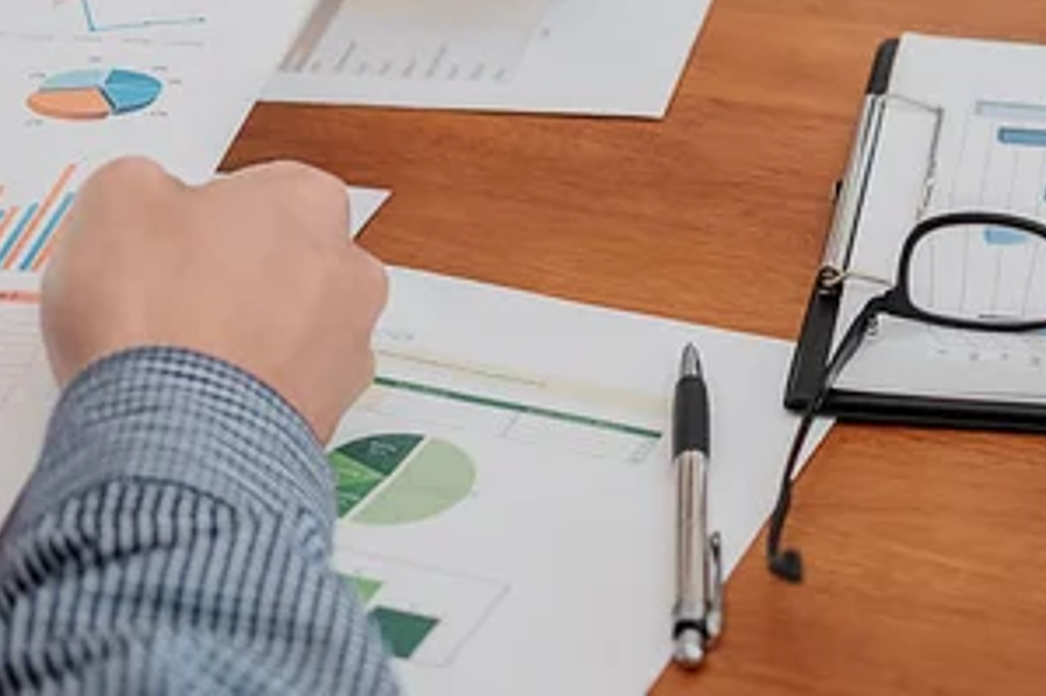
Tell me the distance from the camera to the black pen at pixel (694,522). I need it in inches. roughly 36.9 inches
